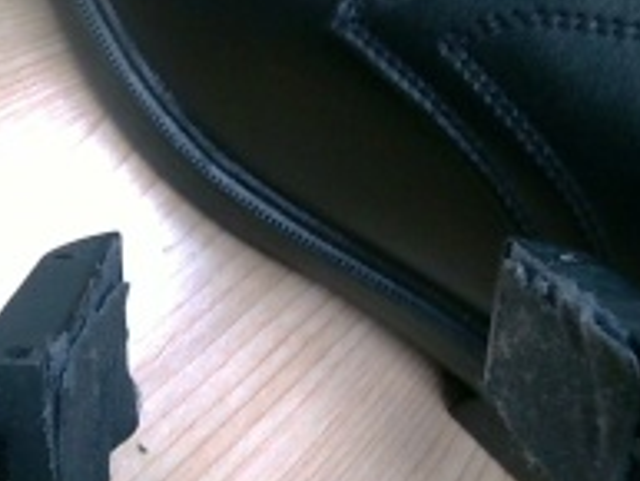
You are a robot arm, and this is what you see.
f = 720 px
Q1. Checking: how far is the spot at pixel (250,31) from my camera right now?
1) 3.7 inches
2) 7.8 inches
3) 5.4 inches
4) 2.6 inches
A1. 3)

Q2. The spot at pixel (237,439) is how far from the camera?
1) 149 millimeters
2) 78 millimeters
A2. 1)

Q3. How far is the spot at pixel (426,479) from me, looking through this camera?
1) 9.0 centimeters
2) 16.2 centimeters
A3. 2)

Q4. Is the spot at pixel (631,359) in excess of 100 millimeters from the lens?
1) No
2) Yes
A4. 1)

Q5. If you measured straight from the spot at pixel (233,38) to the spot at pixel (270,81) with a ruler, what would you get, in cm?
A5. 1.1 centimeters.

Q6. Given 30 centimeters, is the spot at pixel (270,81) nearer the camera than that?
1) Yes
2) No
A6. 1)

